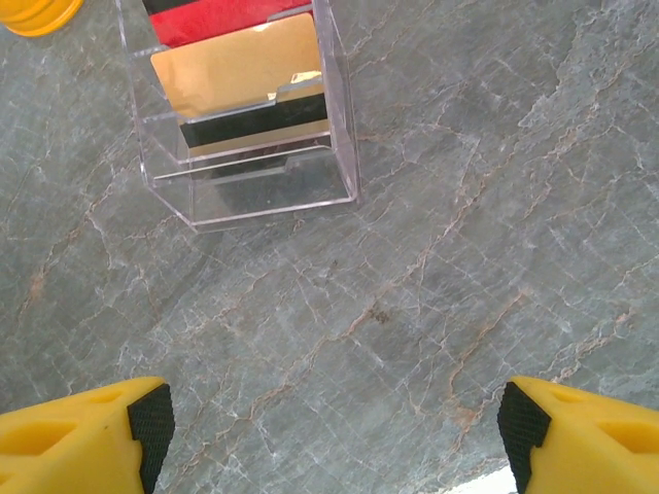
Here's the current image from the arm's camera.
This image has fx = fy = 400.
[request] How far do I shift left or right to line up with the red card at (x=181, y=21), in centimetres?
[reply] Maybe 7.6 cm left.
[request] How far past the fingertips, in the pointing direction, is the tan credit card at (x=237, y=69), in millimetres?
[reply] Close to 141 mm.
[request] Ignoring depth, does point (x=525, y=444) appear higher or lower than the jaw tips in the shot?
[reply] Point (x=525, y=444) is lower in the shot.
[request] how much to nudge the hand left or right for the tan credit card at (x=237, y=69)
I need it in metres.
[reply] Maybe 0.047 m left.
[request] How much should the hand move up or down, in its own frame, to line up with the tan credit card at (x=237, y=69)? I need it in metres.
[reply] It's 0.064 m up in the gripper's frame.
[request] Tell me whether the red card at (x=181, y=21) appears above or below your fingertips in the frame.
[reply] The red card at (x=181, y=21) appears above the fingertips in the frame.
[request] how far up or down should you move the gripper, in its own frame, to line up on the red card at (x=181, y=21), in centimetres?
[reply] Go 8.5 cm up.
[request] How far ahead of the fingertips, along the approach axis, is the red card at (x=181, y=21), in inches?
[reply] It's 6.2 in.
